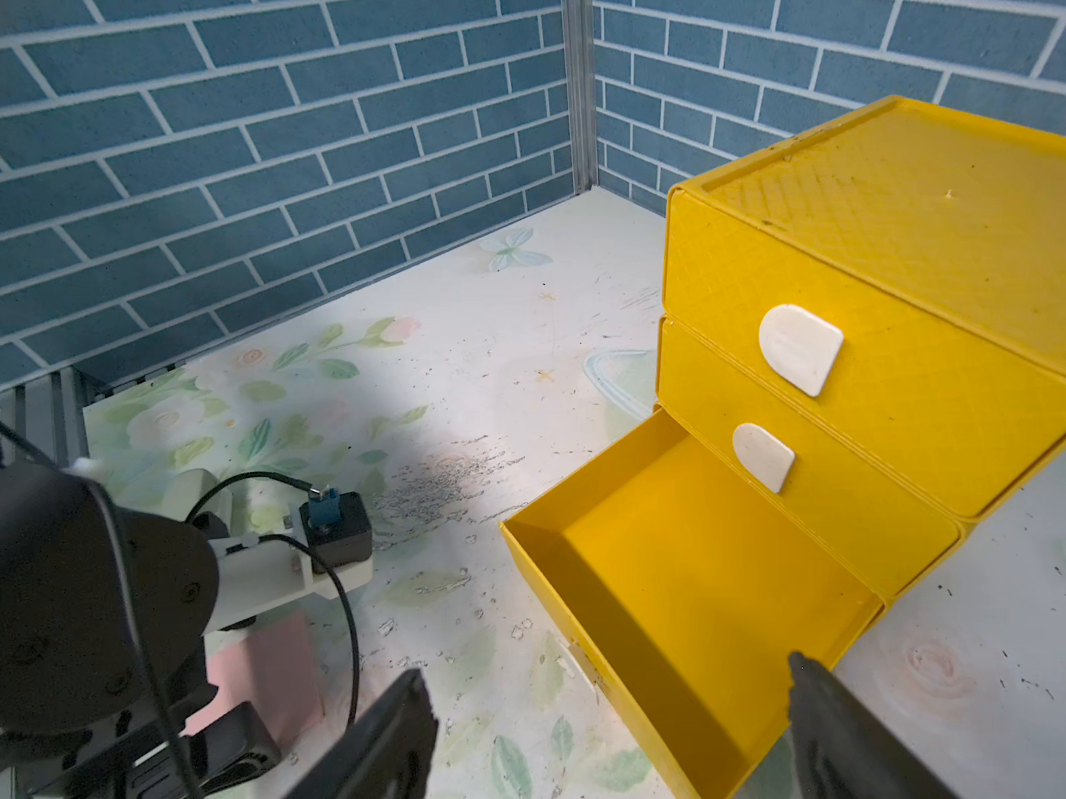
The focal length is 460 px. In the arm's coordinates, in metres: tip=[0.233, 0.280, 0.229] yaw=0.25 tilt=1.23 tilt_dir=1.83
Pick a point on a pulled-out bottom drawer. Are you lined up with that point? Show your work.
Pulled-out bottom drawer: pixel (684, 584)
Going straight down, the gripper lands: below the picture
Gap right in the picture: about 0.052 m
Gap up in the picture: about 0.119 m
Picture right, in the arm's axes = (cos(yaw), sin(yaw)) = (cos(0.25), sin(0.25)) = (0.969, 0.247)
Picture up, in the arm's axes = (-sin(yaw), cos(yaw)) = (-0.247, 0.969)
Move = gap right * picture right + gap up * picture up = 0.052 * (0.969, 0.247) + 0.119 * (-0.247, 0.969) = (0.021, 0.128) m
Goal = tip + move = (0.233, 0.280) + (0.021, 0.128) = (0.254, 0.408) m
Length of the move = sqrt(0.021^2 + 0.128^2) = 0.130 m
Lined up (within 0.02 m)? 0.130 >= 0.02, so no
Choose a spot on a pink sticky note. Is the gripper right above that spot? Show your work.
Pink sticky note: pixel (264, 669)
Going straight down, the gripper lands: below the picture
Gap right in the picture: about -0.231 m
Gap up in the picture: about 0.068 m
Picture right, in the arm's axes = (cos(yaw), sin(yaw)) = (cos(0.25), sin(0.25)) = (0.969, 0.247)
Picture up, in the arm's axes = (-sin(yaw), cos(yaw)) = (-0.247, 0.969)
Move = gap right * picture right + gap up * picture up = -0.231 * (0.969, 0.247) + 0.068 * (-0.247, 0.969) = (-0.241, 0.009) m
Goal = tip + move = (0.233, 0.280) + (-0.241, 0.009) = (-0.008, 0.289) m
Length of the move = sqrt((-0.241)^2 + 0.009^2) = 0.241 m
Lined up (within 0.02 m)? 0.241 >= 0.02, so no
